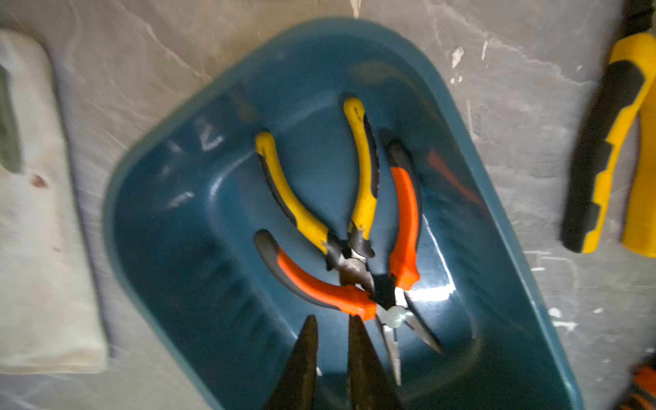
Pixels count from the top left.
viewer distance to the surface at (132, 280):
4.3 in
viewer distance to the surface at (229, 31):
5.7 in
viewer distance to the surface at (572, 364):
7.2 in
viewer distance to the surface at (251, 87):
3.9 in
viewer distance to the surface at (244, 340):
6.0 in
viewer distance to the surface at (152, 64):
5.9 in
